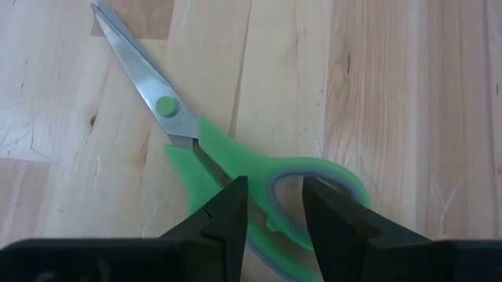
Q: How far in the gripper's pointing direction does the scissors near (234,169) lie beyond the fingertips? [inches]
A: about 0.5 inches
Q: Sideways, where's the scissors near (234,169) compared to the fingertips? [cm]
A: 1.8 centimetres left
